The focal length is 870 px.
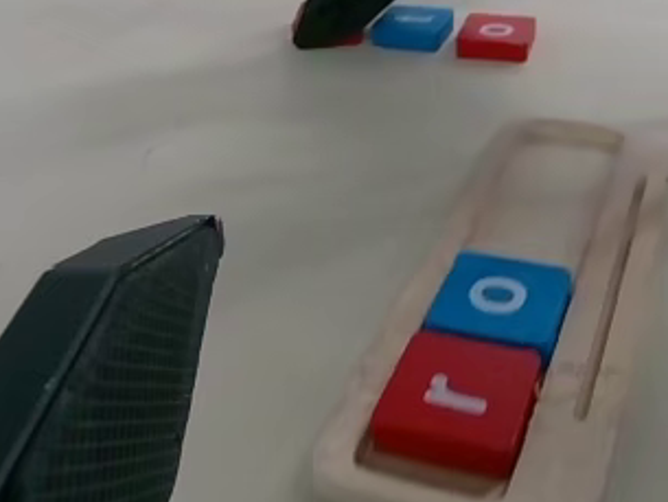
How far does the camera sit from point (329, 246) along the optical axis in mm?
269

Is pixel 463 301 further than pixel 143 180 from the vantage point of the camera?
No

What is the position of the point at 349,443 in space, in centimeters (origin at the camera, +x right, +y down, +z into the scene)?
(0.4, 4.3, 19.8)

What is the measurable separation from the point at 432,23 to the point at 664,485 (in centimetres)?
24.3

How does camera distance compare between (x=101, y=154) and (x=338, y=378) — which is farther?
(x=101, y=154)

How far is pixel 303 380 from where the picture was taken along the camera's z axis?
22.4cm

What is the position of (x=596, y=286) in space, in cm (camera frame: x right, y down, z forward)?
(7.2, 1.0, 23.1)

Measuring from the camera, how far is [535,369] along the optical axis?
0.20 m

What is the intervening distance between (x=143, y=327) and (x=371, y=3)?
11.99 inches

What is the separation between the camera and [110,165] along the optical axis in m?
0.32

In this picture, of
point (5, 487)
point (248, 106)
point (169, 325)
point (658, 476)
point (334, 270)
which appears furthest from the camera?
point (248, 106)

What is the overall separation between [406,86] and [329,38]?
1.83 inches

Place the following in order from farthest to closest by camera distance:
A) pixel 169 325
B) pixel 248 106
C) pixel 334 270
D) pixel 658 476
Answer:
1. pixel 248 106
2. pixel 334 270
3. pixel 658 476
4. pixel 169 325

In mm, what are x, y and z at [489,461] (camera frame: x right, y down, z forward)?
(34, 45, 185)

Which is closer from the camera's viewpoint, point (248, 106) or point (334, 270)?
point (334, 270)

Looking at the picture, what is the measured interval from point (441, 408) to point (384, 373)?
2.2 centimetres

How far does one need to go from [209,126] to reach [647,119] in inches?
6.62

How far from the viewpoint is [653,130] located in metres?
0.30

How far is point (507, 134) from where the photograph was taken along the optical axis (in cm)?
30.9

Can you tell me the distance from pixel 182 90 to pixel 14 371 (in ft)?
1.03

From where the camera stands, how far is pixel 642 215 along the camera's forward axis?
0.847 ft

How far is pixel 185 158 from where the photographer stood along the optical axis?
0.32 metres

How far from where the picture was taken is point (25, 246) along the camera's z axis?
0.29m
